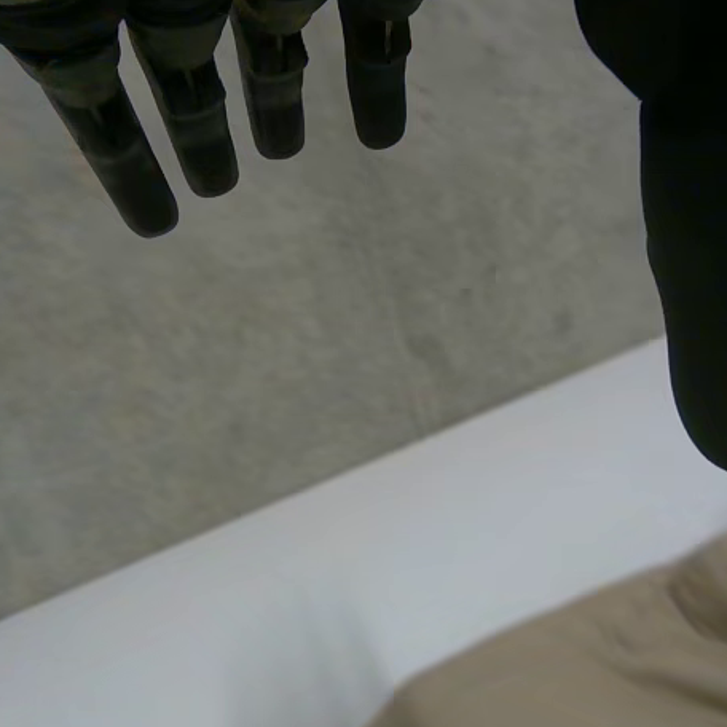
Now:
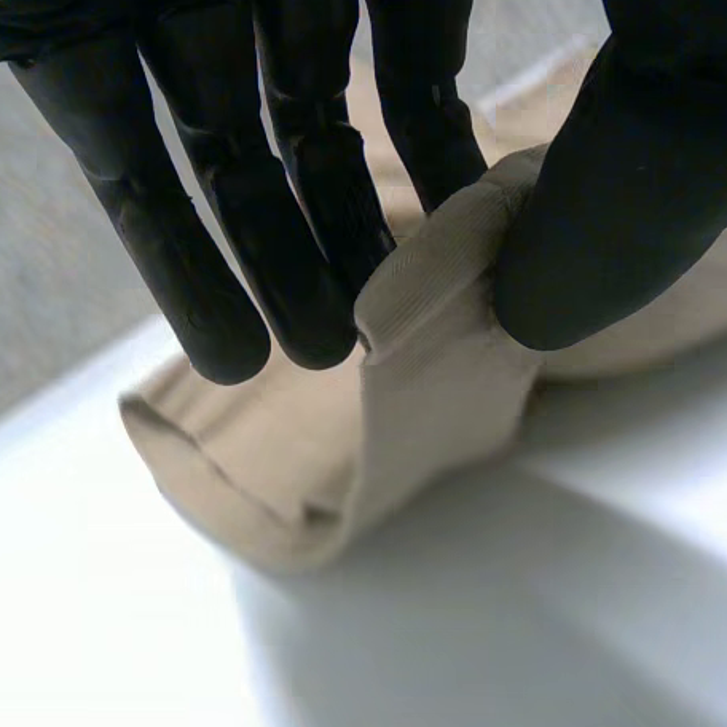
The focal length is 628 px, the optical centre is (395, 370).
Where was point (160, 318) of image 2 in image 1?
[336, 483]
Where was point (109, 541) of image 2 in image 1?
out of view
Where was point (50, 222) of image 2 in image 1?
[271, 387]
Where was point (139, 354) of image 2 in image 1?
[315, 525]
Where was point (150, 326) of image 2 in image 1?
[326, 489]
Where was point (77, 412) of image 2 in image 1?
[256, 573]
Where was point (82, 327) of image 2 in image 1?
[270, 477]
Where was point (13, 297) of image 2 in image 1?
[224, 443]
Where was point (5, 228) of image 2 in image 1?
[235, 387]
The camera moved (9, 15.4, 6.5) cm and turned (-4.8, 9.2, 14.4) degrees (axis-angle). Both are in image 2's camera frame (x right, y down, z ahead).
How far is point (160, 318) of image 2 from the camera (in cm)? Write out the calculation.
Same point in image 1: (336, 483)
Lens distortion: small
With the camera's turn undone = (336, 483) rotated by (4.8, -9.2, -14.4) degrees = (258, 456)
Parallax in y = 456 − 318 = 138 px
Pixels from centre = 456 − 370 = 86 px
Depth = (focal length × move down − pixels from centre × move ahead) / parallax = (628 × 15.4 − 86 × 6.5) / 138 = (9671.2 − 559) / 138 = 9112.2 / 138 = 66.0 cm
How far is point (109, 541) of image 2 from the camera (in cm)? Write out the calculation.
Same point in image 1: out of view, so can't triangulate
Depth by eye ≈ 36.2 cm
